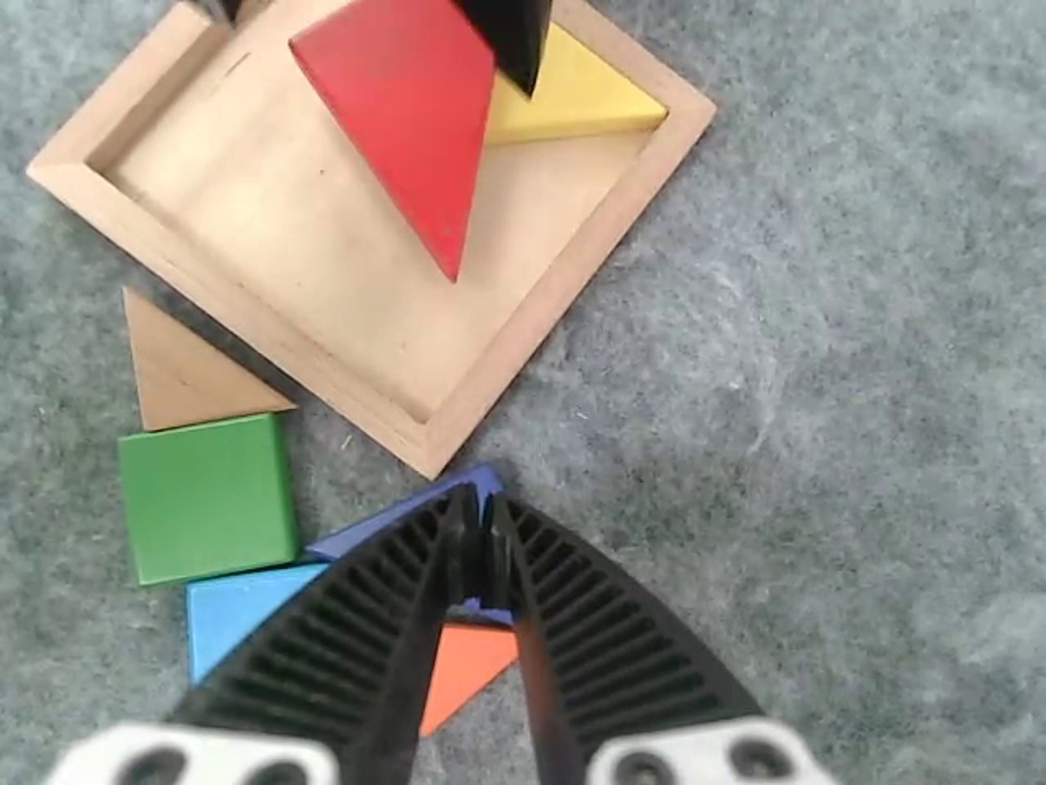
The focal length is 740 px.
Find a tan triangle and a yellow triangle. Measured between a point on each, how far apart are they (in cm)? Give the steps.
Tan triangle: at (190, 385), depth ≈ 18.5 cm
Yellow triangle: at (582, 98), depth ≈ 20.0 cm
Gap across the image ≈ 12.5 cm
Depth gap = 20.0 - 18.5 = 1.5 cm
Straight-line distance = √(gap across the image² + depth gap²) = √(12.5² + 1.5²) = 12.6 cm
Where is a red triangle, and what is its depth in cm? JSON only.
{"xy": [401, 69], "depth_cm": 17.5}
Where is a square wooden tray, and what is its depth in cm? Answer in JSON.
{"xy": [205, 156], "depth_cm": 19.8}
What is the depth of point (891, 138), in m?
0.21
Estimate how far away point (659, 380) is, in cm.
20.1
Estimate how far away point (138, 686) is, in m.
0.18
